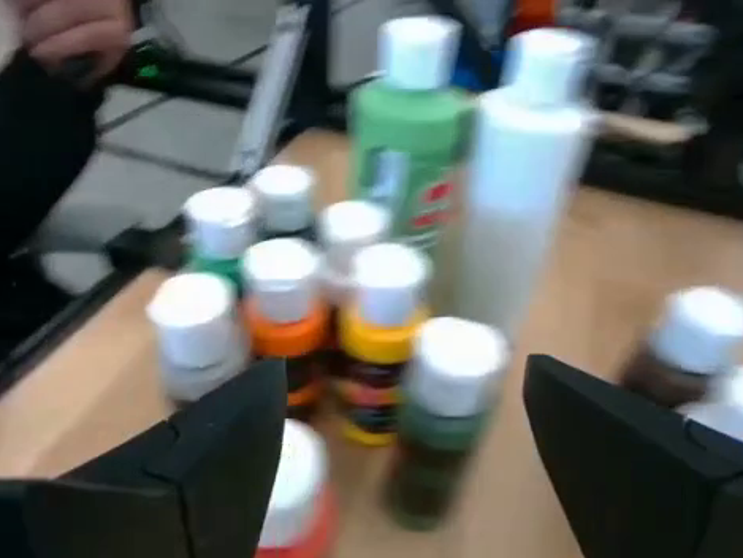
To approach the larger white bottle at 536,119 from the side away from the white cap at 420,38, do I come in from the right or left, in the camera view?

right

Imagine a barrier running down the left edge of the frame. Which would be nearer to it sideways, the white cap at 420,38 or the larger white bottle at 536,119?

the white cap

